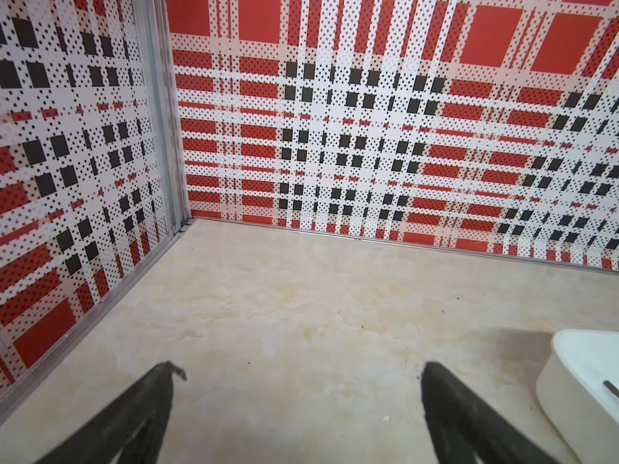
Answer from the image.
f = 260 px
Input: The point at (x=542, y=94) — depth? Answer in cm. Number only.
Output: 46.2
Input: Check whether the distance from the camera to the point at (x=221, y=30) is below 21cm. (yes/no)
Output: No.
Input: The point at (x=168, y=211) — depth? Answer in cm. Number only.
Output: 51.8
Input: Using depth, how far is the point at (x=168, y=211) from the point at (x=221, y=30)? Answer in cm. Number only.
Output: 32.3
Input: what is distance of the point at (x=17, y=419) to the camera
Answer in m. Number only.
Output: 0.206
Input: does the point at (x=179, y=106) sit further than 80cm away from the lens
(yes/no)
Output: No.
